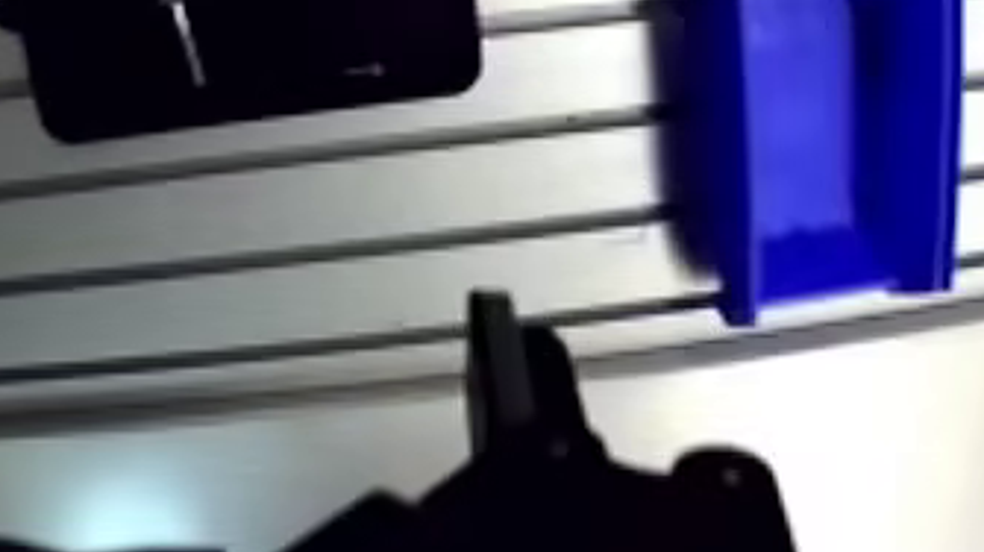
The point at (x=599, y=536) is 15 in above the table.
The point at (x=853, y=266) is 1 in above the table.
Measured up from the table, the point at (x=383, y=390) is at 0 in.
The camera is 19 in above the table.
